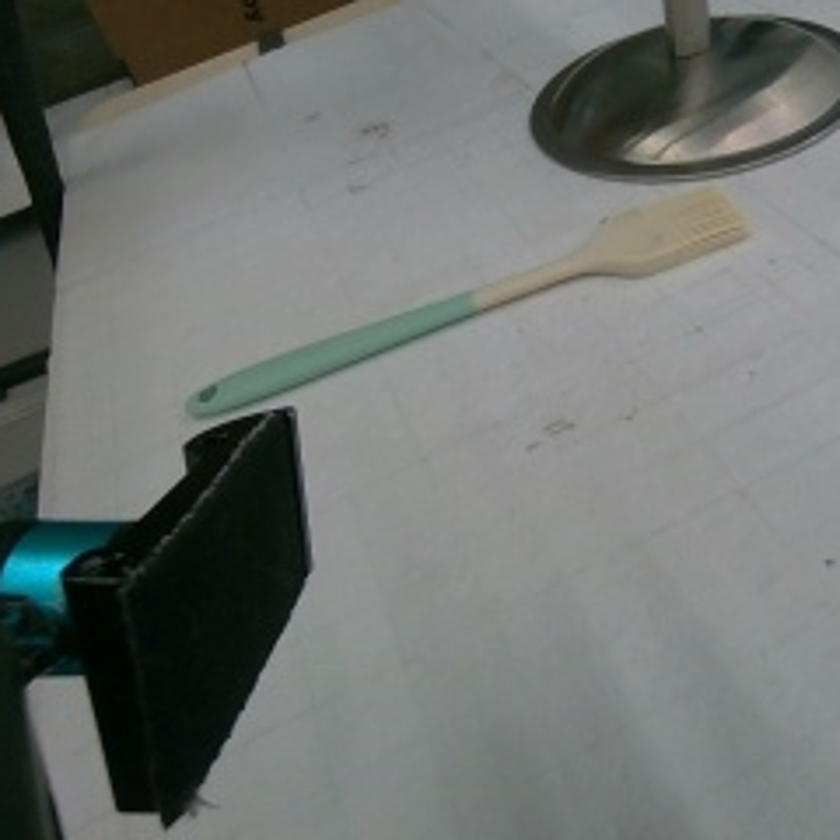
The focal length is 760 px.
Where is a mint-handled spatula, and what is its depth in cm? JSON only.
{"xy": [663, 236], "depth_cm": 26.5}
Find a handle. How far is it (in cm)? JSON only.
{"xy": [330, 355], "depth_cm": 26.4}
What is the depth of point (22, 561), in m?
0.072
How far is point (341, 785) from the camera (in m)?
0.168
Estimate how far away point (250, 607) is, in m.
0.085
